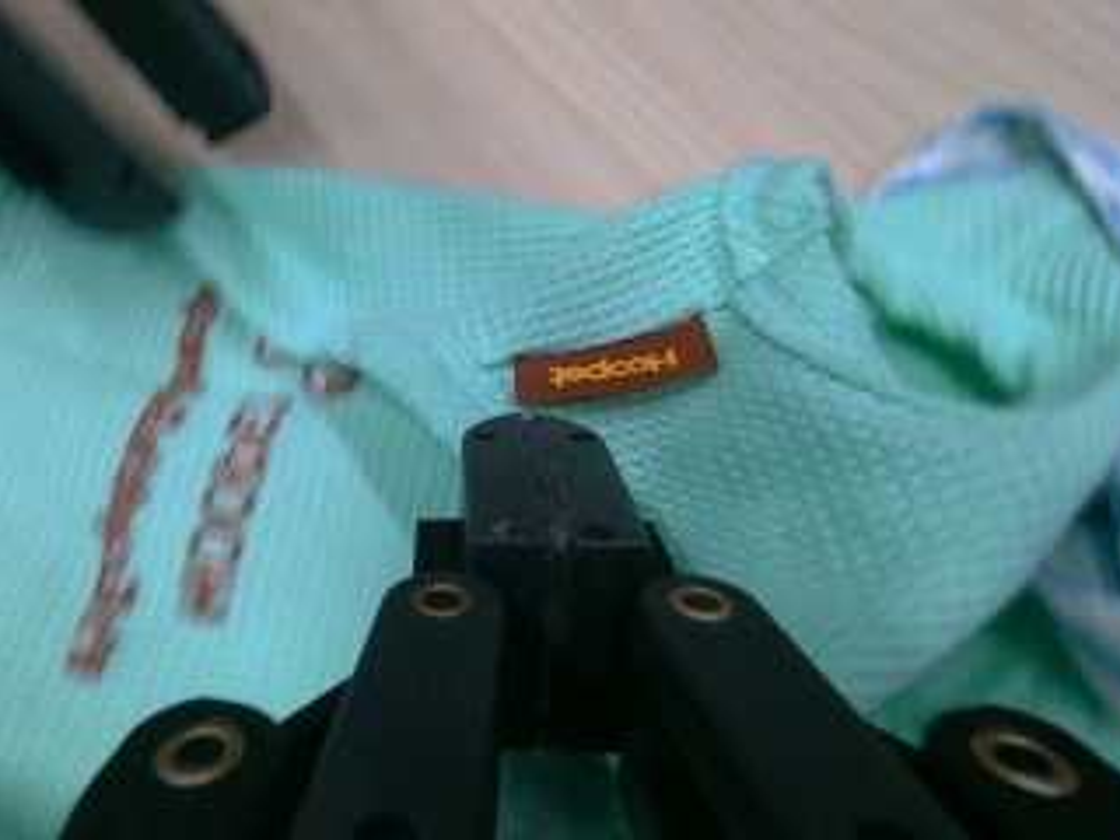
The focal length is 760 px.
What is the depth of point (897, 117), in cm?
18.2
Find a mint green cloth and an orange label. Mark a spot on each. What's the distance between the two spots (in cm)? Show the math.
Mint green cloth: at (866, 474), depth ≈ 10.0 cm
Orange label: at (645, 362), depth ≈ 12.3 cm
Offset in the image plane ≈ 2.9 cm
Depth offset = 12.3 - 10.0 = 2.3 cm
Straight-line distance = √(offset in the image plane² + depth offset²) = √(2.9² + 2.3²) = 3.7 cm
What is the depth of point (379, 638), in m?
0.064
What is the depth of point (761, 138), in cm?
17.8
